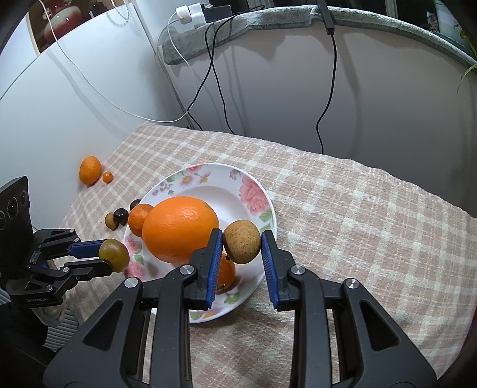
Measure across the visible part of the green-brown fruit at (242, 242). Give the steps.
Actual size ≈ 2.8 cm
Endpoints: (234, 221), (250, 261)
Apparent size = √((250 − 234)² + (261 − 221)²) = 43 px
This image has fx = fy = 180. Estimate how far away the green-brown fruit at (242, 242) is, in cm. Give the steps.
Distance from the camera = focal length × actual size ÷ apparent size = 180 × 2.8 ÷ 43 = 11.7 cm
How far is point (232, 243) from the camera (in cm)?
11.4
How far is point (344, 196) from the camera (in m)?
0.184
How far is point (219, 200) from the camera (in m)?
0.210
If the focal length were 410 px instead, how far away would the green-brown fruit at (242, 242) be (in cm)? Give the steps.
Distance from the camera = focal length × actual size ÷ apparent size = 410 × 2.8 ÷ 43 = 26.7 cm
